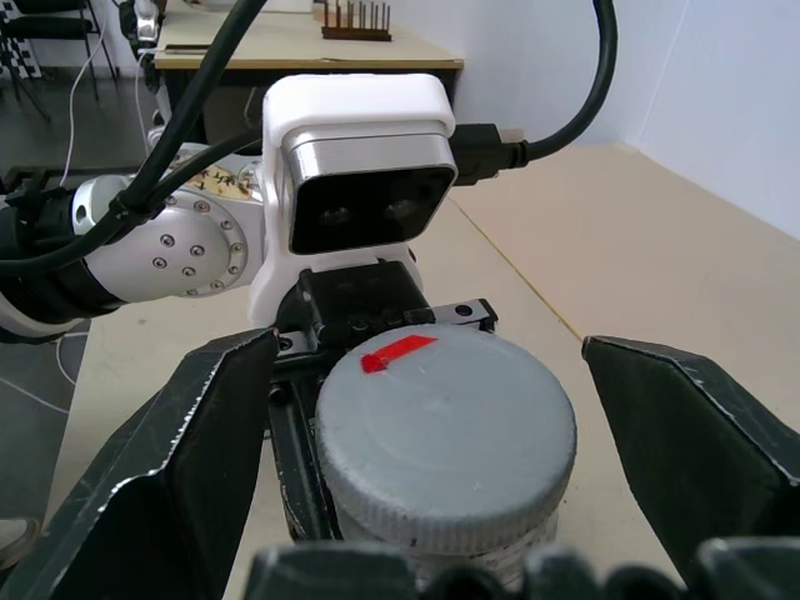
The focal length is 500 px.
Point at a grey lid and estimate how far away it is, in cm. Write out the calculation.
Position in the image: (444, 431)
Edge pixels: (318, 439), (575, 439)
Span in the image = 575 − 318 = 257 px
Real span ≈ 4.7 cm
Distance from the camera = focal length × real span / span in the image = 500 × 4.7 / 257 = 9.1 cm
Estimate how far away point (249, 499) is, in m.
0.079
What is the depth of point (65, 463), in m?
0.297
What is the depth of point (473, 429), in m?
0.089
